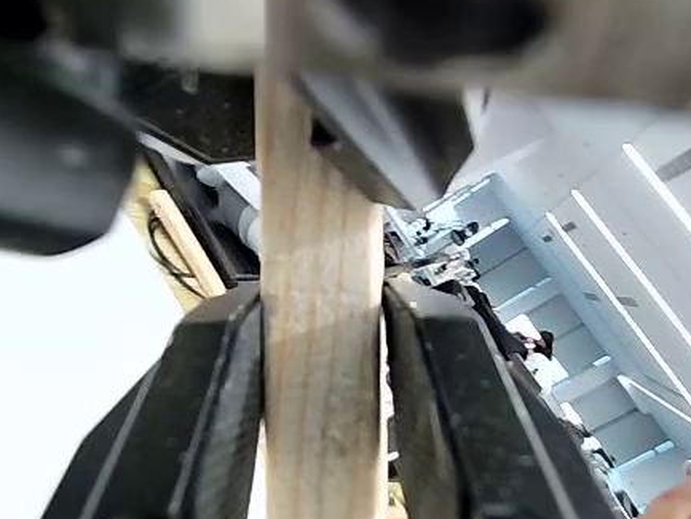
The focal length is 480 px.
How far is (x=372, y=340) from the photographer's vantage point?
87mm

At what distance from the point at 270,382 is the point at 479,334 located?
0.038m

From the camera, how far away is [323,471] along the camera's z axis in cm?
9.0

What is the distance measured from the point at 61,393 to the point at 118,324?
80mm

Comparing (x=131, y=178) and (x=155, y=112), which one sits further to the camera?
(x=155, y=112)

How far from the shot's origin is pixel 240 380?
0.240ft

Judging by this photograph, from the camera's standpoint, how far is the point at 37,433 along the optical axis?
24.5 cm

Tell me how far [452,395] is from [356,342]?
0.028 meters

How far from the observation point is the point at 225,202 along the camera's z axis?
58.5 centimetres

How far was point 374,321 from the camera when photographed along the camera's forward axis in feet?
0.286

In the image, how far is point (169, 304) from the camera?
1.373ft

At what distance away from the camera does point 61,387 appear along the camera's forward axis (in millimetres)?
274

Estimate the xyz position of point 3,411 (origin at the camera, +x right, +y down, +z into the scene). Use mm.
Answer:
(-171, 76, 236)

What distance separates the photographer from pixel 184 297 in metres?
0.458

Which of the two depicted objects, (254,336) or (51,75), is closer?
(51,75)

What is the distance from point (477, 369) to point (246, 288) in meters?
0.048

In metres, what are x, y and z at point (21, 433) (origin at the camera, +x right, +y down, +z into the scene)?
(-0.163, 0.087, 0.237)

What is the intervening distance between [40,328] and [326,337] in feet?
0.880

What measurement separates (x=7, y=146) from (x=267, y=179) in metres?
0.040

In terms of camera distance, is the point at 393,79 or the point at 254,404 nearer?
the point at 393,79

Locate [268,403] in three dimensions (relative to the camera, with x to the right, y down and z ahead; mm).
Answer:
(-14, 26, 88)
